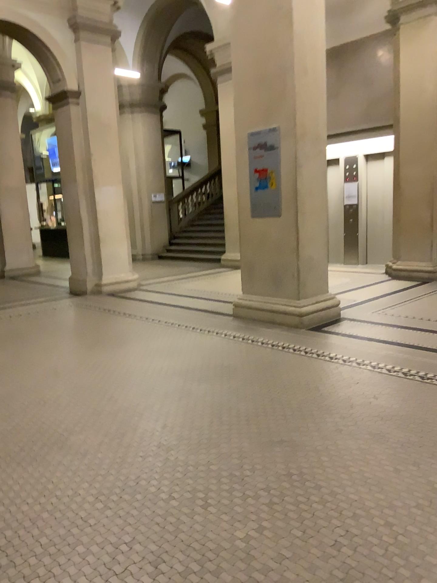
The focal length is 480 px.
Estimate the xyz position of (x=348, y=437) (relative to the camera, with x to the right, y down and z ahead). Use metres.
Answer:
(0.70, 0.82, 2.60)

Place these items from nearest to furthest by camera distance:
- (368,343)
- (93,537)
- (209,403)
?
(93,537), (209,403), (368,343)

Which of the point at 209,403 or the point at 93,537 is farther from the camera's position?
the point at 209,403

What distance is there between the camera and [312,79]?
4.83 meters

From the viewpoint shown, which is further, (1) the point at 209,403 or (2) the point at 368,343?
(2) the point at 368,343

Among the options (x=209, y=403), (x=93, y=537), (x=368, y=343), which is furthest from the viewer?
(x=368, y=343)

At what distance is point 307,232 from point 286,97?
139 centimetres

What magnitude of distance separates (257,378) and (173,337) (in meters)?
1.38

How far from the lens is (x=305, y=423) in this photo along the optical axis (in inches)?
110

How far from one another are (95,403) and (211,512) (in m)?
1.44

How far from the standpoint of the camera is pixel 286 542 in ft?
5.96

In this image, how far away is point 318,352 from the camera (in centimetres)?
408

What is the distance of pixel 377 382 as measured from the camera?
3346 mm

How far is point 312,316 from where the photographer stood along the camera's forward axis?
4934 millimetres

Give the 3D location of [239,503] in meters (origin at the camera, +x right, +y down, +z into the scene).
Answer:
(0.09, 0.93, 2.06)

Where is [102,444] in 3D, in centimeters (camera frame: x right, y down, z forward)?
(-63, 87, 264)

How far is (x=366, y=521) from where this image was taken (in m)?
1.92

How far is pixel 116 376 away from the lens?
3.72 m

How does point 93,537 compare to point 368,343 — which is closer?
point 93,537

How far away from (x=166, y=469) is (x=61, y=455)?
595 mm

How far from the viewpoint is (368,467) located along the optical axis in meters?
2.30

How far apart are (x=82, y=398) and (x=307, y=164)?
312cm

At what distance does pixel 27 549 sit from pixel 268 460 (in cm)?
113
